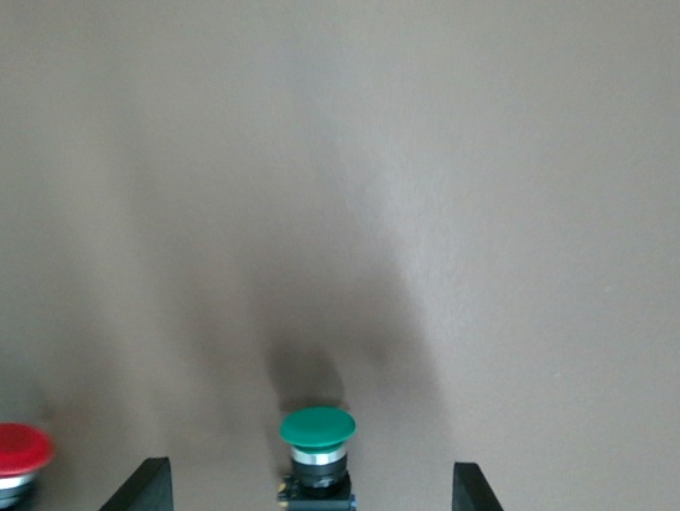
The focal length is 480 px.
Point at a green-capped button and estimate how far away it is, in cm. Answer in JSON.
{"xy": [313, 428], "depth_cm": 24.3}
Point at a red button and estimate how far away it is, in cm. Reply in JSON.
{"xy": [5, 449], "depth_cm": 24.0}
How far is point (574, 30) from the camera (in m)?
0.245
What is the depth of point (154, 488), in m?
0.136
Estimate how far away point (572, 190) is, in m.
0.252
